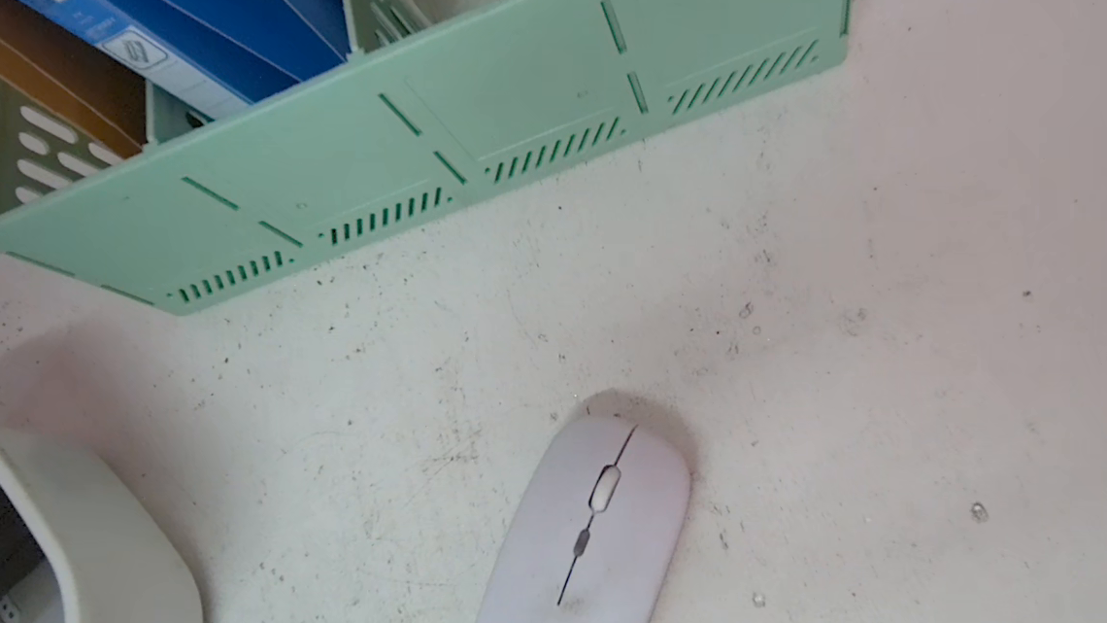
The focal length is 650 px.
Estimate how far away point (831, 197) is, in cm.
25.6
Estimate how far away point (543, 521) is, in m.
0.228
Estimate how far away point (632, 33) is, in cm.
22.5
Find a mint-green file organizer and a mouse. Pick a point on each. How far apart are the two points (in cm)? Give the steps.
Mint-green file organizer: pixel (682, 23), depth ~ 22.6 cm
Mouse: pixel (598, 521), depth ~ 22.3 cm
Difference in the image plane ~ 16.2 cm
Depth difference = 22.6 - 22.3 = 0.3 cm
Distance = sqrt(difference in the image plane**2 + depth difference**2) = sqrt(16.2**2 + 0.3**2) = 16.2 cm
